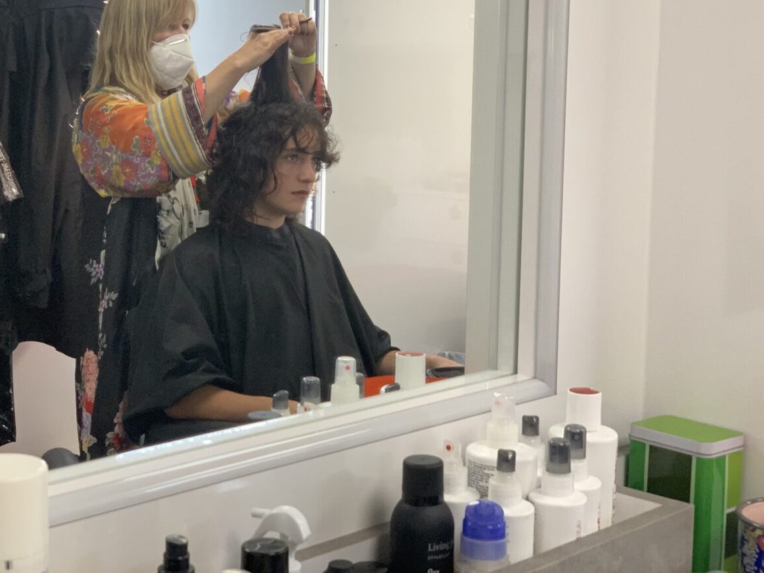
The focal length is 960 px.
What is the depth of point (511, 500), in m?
0.867
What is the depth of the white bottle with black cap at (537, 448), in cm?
94.0
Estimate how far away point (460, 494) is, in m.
0.894
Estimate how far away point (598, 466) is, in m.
0.959
